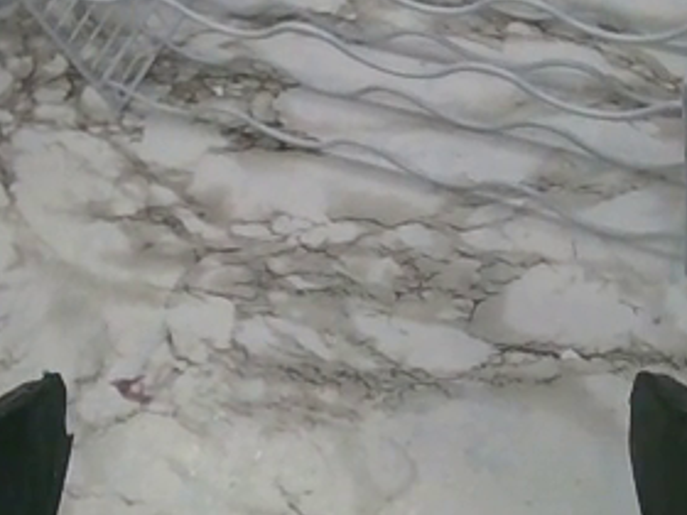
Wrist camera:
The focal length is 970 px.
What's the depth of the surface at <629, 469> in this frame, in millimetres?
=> 426mm
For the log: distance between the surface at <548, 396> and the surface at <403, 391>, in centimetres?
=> 7.1cm
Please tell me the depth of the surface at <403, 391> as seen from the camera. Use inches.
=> 18.7in
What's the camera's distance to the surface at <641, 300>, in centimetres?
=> 46.2cm
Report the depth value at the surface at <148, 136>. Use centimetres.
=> 60.7cm
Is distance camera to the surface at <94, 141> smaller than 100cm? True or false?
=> true
